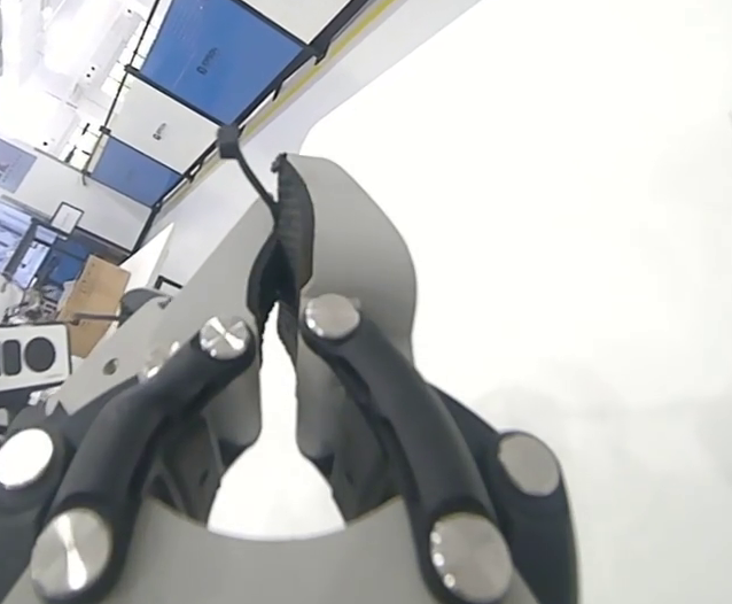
Let me know how far beyond pixel (425, 399) pixel (609, 26) sits along the viewing direction. Roughly is fine. Use a full sentence.
With pixel (425, 399) set to zero depth, pixel (609, 26) sits at 0.24 m.
Give me the range from the camera to pixel (20, 31). Roughly is fine. Use a full sentence.
The estimated depth of pixel (20, 31) from the camera is 4.95 m.
Compute the depth of pixel (614, 160) in camera coordinates. Roughly is fine. Use a full sentence.
Measured from the camera, pixel (614, 160) is 0.28 m away.
